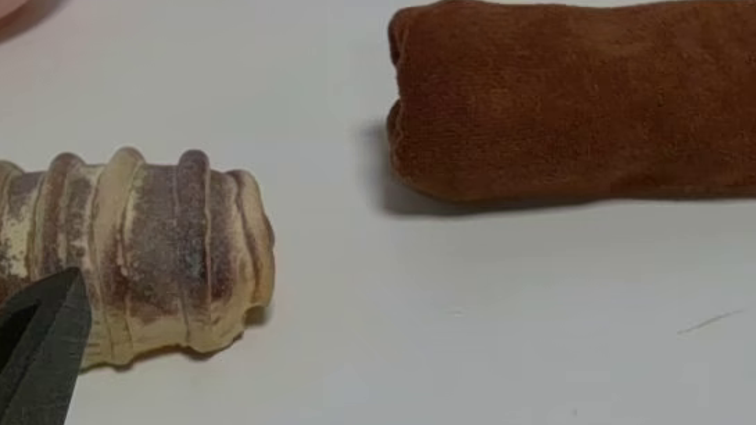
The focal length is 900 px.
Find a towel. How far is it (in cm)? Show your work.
Location: (692, 97)
Edge pixels: (641, 5), (642, 197)
Size in the image = √((642 - 641)² + (197 - 5)²) = 192 px
Physical size ≈ 6.1 cm
Depth = focal length · physical size / size in the image = 900 · 6.1 / 192 = 28.6 cm
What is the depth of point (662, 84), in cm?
27.0
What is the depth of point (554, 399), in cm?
24.3
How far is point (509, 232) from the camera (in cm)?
29.6
